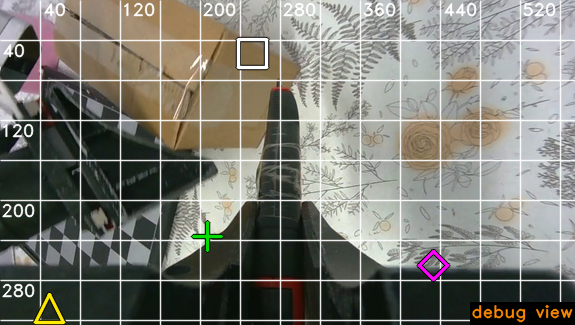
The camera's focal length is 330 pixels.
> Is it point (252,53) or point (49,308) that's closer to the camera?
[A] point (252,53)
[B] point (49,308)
[B]
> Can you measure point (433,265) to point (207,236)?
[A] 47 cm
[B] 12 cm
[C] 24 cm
[C]
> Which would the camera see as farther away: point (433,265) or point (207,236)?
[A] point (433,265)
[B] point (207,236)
[B]
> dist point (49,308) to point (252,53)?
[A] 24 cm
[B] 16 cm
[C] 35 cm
[A]
